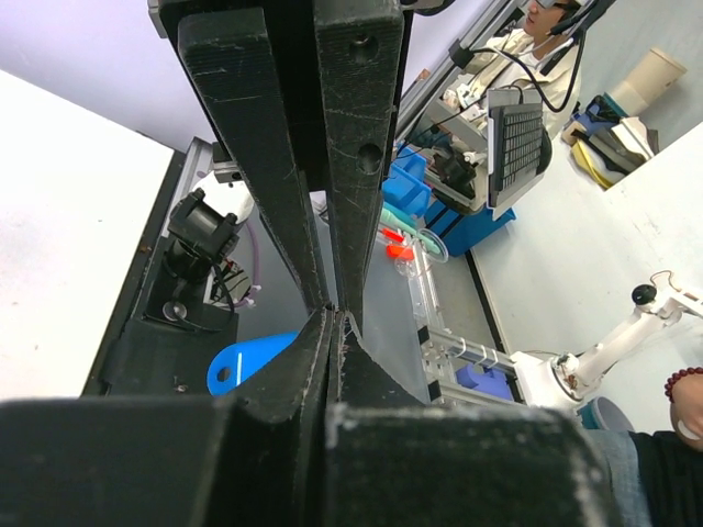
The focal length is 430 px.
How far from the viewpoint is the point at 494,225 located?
281.4 centimetres

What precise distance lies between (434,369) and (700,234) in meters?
1.831

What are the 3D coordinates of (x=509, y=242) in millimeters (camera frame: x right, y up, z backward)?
(1047, 173, -2821)

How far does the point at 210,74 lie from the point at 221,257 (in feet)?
1.502

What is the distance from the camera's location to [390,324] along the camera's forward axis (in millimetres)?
833

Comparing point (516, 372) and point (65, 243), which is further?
point (516, 372)

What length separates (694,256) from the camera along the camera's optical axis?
1.909m

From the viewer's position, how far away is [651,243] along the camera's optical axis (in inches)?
82.19

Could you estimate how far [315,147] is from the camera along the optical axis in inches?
6.06

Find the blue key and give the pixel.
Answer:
(247, 363)

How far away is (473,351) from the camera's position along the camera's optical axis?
0.887 meters

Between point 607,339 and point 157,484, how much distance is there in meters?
0.980

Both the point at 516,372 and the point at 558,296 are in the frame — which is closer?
the point at 516,372

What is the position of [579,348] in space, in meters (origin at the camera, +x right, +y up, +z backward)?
(1.196, -0.416, -2.226)

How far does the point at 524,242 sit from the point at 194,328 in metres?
2.528

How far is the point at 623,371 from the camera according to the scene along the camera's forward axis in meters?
2.001

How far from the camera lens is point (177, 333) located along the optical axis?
1.824 feet

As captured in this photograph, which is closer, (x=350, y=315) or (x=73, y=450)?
(x=73, y=450)
